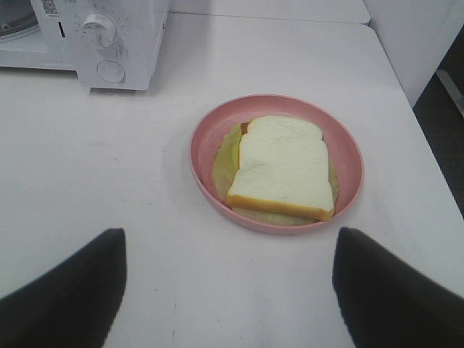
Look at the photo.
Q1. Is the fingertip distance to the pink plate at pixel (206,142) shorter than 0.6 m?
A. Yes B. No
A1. A

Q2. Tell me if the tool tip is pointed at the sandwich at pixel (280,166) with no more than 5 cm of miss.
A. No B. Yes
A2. A

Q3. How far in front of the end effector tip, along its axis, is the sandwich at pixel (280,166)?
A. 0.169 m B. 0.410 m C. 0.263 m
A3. C

